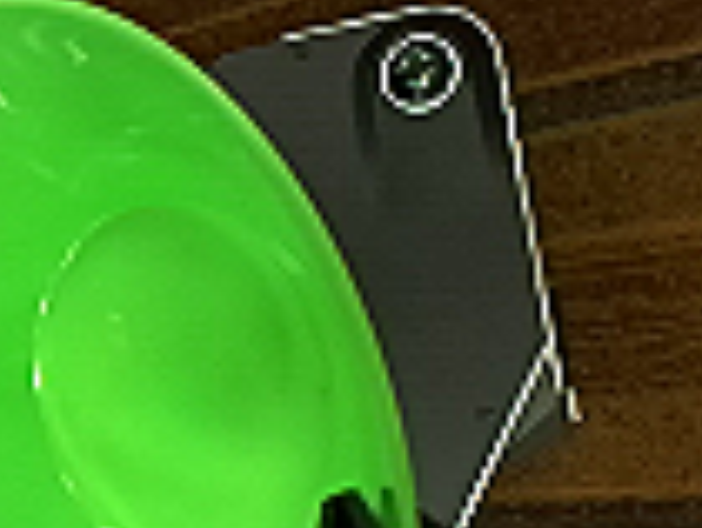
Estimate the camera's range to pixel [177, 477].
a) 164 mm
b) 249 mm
a) 164 mm
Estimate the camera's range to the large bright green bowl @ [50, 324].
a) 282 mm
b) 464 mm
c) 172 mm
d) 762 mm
c) 172 mm
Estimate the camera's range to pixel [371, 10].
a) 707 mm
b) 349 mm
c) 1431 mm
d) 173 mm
a) 707 mm
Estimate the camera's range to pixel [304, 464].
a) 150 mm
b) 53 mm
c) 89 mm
a) 150 mm
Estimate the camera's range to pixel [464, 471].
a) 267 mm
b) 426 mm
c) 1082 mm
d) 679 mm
b) 426 mm
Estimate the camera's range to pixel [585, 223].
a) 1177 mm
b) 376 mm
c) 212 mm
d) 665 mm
d) 665 mm
